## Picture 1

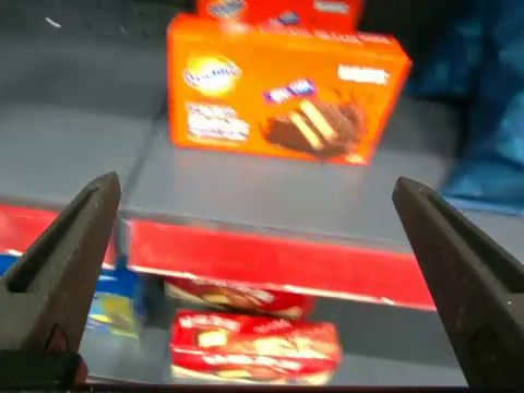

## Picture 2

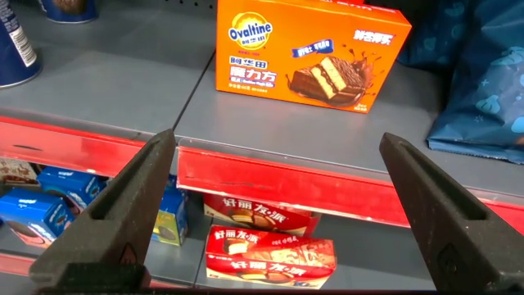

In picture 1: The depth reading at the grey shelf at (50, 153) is 0.30m.
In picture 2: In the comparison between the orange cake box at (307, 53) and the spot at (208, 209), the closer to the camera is the orange cake box at (307, 53).
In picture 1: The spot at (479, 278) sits 0.08m from the camera.
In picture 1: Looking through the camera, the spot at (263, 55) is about 0.27m away.
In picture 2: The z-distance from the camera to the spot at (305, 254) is 0.53m.
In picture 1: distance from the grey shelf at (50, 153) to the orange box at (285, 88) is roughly 0.21m
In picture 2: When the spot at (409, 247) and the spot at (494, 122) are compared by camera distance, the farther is the spot at (409, 247).
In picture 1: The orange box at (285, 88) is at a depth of 0.29m.
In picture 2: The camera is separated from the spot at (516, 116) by 0.25m.
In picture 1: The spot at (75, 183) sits 0.28m from the camera.
